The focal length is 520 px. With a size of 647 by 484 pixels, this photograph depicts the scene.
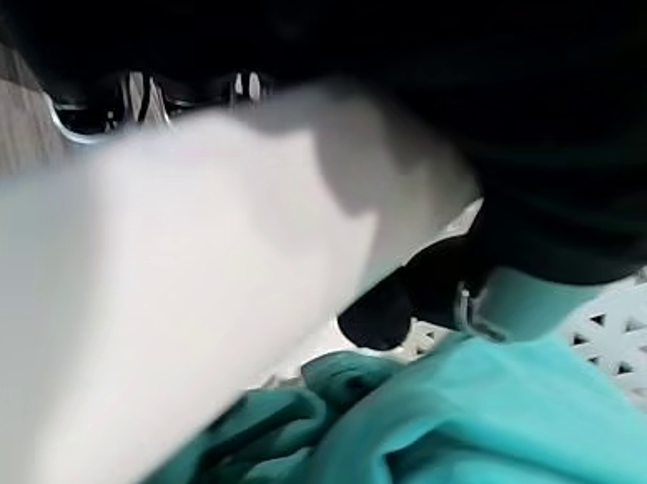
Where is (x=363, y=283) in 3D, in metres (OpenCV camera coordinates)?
(0.006, 0.006, 0.080)

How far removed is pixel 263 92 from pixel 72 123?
0.039 meters

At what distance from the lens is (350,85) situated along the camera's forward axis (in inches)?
2.96

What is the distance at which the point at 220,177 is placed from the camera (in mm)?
65

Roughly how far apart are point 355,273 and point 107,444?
0.042 m

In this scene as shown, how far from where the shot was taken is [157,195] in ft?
0.196

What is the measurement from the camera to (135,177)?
0.059 m

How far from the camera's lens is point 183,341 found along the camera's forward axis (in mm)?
61

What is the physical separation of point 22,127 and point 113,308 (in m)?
0.921

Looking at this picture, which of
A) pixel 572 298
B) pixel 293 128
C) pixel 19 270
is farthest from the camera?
pixel 572 298

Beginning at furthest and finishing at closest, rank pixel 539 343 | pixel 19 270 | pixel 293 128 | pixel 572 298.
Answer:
pixel 539 343 → pixel 572 298 → pixel 293 128 → pixel 19 270

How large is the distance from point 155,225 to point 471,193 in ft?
0.178

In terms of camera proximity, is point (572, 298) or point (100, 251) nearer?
point (100, 251)

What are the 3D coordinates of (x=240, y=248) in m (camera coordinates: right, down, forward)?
(-0.011, 0.001, 0.066)

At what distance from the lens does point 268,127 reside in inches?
2.72

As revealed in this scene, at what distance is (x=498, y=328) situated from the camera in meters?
0.102

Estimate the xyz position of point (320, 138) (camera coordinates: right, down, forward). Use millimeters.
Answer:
(-1, -14, 73)

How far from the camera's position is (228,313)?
0.213 feet

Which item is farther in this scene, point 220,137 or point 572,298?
point 572,298

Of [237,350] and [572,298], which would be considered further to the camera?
[572,298]

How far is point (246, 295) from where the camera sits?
0.066m

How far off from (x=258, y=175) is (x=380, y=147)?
0.020 meters
